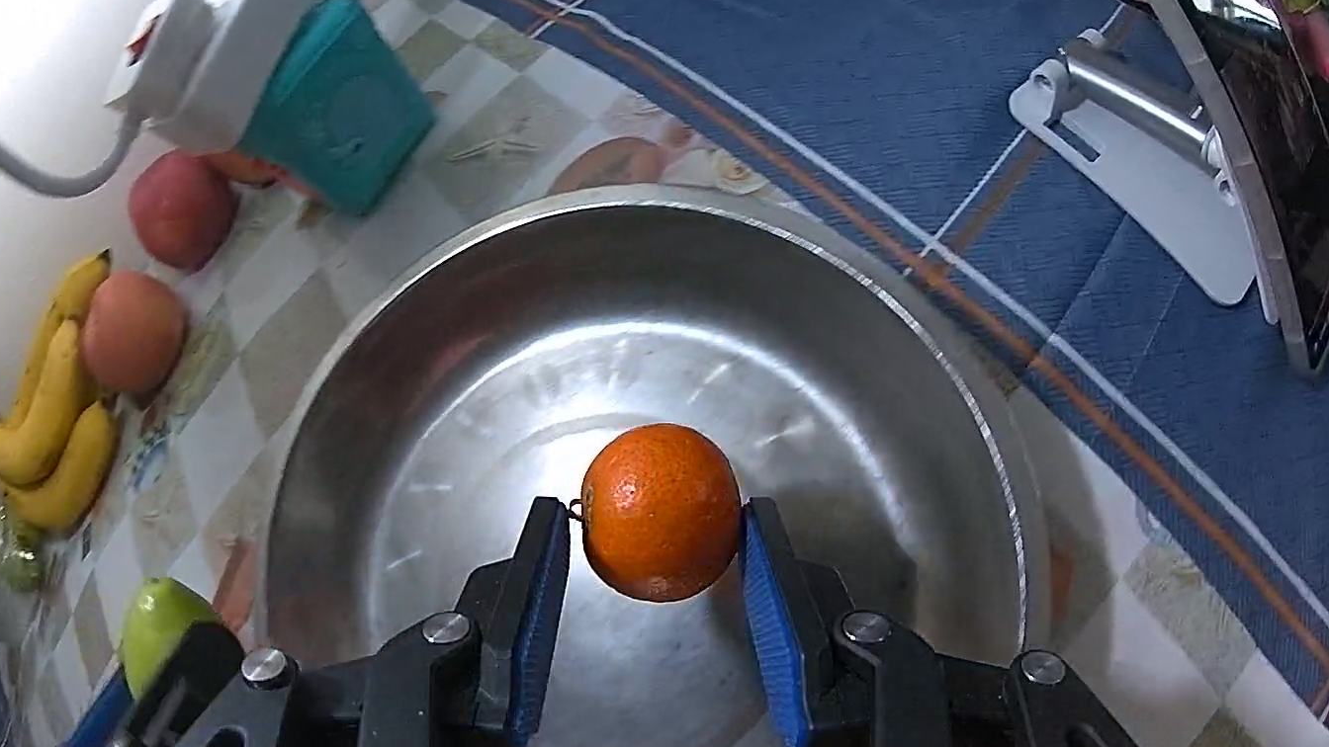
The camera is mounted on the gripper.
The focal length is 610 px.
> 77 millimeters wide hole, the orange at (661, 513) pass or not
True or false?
true
